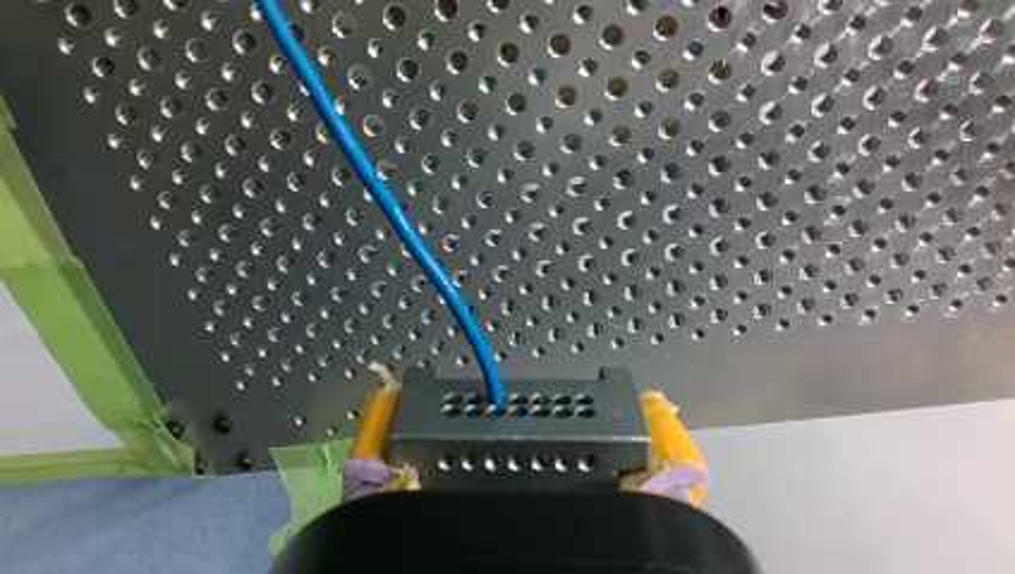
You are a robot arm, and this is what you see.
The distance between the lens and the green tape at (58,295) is 14.1 in.
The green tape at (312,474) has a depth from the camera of 16.9 in.
